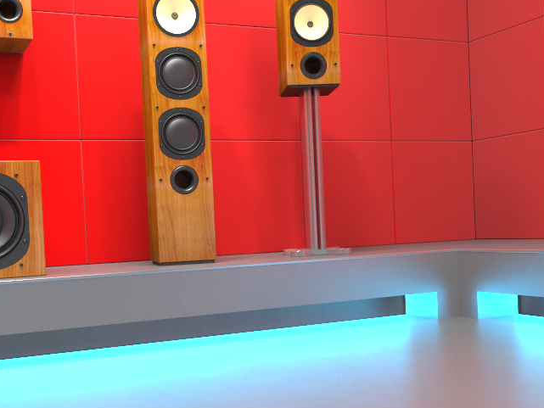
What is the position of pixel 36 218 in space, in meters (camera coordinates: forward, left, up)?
(2.31, 0.73, -0.04)

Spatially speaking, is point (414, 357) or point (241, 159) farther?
point (241, 159)

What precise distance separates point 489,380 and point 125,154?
6.09 feet

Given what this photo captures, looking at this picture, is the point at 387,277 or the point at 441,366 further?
the point at 387,277

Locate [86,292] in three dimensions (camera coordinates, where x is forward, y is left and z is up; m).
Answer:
(2.20, 0.55, -0.26)

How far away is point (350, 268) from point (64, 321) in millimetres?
993

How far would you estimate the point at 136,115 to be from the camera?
3109 mm

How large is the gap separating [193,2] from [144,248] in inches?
40.1

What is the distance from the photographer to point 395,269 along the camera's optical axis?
2700mm

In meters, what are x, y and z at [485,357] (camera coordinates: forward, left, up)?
(1.99, -0.56, -0.41)

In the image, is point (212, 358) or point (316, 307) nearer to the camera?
point (212, 358)

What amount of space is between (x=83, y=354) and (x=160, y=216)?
56cm

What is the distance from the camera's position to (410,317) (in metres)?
2.84

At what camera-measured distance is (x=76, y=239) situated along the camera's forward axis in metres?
2.97

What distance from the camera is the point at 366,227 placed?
360 cm

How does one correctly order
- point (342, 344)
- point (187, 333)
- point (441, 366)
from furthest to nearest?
point (187, 333), point (342, 344), point (441, 366)

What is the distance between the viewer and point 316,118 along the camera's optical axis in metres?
2.90

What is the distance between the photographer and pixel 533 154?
3549mm

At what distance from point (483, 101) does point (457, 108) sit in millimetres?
130

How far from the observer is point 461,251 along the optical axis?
9.20ft

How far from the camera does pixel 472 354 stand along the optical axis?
2044 mm

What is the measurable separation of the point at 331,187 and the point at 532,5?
4.03 ft

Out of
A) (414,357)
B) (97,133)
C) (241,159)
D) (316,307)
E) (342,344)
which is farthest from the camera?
(241,159)
